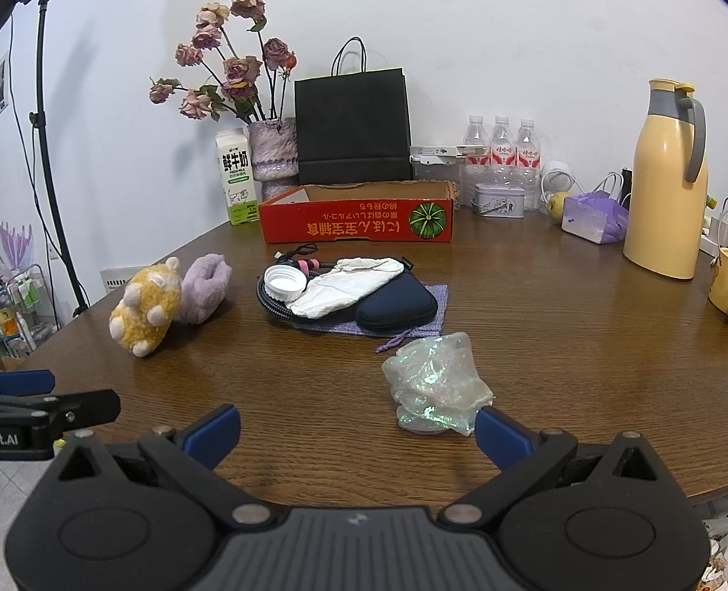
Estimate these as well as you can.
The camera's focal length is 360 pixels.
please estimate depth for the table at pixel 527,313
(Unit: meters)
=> 0.342 meters.
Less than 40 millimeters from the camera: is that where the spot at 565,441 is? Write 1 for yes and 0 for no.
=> 0
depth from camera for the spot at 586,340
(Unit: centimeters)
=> 28.9 centimeters.
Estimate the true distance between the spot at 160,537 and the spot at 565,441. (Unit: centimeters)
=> 9.1 centimeters.
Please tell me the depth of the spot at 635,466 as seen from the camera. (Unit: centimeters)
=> 6.4 centimeters.
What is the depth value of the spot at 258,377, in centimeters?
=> 27.7 centimeters.
